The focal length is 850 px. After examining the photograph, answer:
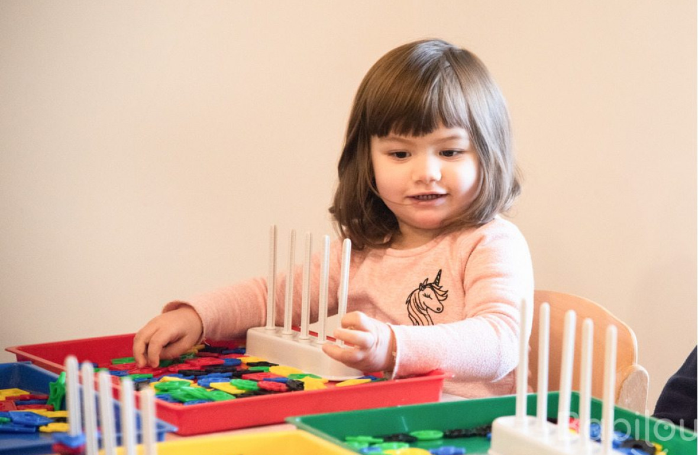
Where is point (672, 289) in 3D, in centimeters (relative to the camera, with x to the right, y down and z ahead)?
(54, 10, 142)

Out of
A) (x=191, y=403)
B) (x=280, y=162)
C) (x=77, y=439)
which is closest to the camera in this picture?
(x=77, y=439)

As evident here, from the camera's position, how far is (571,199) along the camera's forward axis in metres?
1.55

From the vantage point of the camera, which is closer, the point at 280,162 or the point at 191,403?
the point at 191,403

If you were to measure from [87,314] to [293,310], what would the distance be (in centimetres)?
64

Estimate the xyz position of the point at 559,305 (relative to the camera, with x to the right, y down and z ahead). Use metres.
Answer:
(0.29, 0.11, 1.16)

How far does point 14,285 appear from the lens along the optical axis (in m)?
1.53

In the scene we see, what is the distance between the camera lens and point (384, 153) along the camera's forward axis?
1.08m

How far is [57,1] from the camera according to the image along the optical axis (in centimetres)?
153

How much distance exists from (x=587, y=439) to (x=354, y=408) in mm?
242

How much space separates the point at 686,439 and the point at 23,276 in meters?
1.27

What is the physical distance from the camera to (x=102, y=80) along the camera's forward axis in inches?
61.9

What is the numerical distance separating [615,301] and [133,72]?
978mm

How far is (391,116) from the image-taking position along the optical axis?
1.04 metres

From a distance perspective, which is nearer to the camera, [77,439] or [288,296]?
[77,439]

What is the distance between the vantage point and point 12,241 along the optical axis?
153 cm

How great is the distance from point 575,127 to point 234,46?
0.67m

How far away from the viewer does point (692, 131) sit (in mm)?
1372

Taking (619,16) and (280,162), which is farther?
(280,162)

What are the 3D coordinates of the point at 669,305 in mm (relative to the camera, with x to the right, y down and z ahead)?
(540, 131, 1428)

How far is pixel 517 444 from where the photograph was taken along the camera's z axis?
21.9 inches

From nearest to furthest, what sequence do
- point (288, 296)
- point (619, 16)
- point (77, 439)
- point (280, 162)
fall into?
1. point (77, 439)
2. point (288, 296)
3. point (619, 16)
4. point (280, 162)

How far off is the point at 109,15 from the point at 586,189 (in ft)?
3.05
